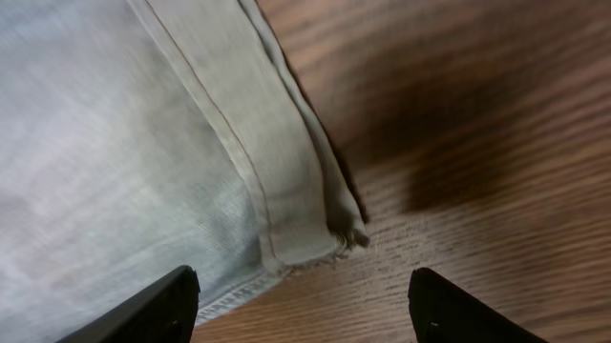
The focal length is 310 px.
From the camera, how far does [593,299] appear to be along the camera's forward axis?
0.371ft

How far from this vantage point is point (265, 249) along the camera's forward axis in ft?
0.46

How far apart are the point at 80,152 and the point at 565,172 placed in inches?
7.79

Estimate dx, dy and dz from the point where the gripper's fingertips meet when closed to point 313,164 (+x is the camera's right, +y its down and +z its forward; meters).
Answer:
(0.004, -0.037, 0.026)

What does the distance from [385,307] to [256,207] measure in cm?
7.2

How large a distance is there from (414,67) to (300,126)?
0.04 metres

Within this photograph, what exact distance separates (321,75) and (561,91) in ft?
0.25

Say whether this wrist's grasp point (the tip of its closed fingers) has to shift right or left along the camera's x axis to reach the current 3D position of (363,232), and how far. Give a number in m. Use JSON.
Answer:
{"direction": "right", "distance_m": 0.025}

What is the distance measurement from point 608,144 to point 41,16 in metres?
0.21

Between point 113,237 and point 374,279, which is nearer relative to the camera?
point 374,279

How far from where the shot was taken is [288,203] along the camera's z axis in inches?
5.08

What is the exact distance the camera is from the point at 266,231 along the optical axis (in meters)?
0.14

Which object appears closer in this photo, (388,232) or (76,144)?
(388,232)

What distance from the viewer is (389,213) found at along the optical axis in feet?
0.40

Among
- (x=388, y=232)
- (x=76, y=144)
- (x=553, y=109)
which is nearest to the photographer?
(x=553, y=109)

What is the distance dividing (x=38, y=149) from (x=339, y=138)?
14.9 cm

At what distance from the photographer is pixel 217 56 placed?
115mm

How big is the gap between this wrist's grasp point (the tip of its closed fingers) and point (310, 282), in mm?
49

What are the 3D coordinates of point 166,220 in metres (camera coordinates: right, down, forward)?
(-0.065, 0.024, 0.148)

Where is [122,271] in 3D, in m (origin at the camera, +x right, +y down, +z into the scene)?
(-0.098, 0.055, 0.168)

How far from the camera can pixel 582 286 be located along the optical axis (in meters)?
0.11

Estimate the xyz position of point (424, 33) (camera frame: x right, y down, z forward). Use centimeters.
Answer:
(3.8, -4.3, 9.7)

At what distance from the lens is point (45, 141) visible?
149 mm

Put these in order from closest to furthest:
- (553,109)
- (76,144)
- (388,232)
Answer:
(553,109), (388,232), (76,144)

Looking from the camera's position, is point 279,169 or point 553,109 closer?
point 553,109

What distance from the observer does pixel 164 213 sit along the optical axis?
0.15 meters

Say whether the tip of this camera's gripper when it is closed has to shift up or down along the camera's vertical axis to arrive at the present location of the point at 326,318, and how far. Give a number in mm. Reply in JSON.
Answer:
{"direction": "down", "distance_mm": 35}
